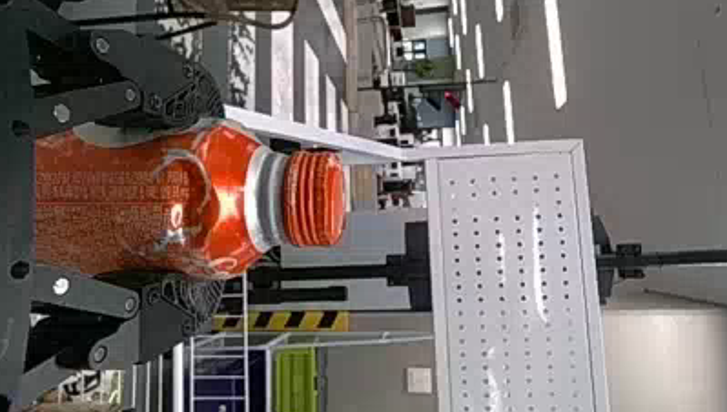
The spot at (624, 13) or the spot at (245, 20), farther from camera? The spot at (624, 13).
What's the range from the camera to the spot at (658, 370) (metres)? 1.86 m.
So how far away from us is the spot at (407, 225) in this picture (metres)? 1.51 m.
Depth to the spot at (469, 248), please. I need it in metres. 0.48 m.
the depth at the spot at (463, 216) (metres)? 0.49 m.
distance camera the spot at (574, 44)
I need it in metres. 3.66 m.
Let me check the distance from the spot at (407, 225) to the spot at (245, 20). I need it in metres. 1.05 m.
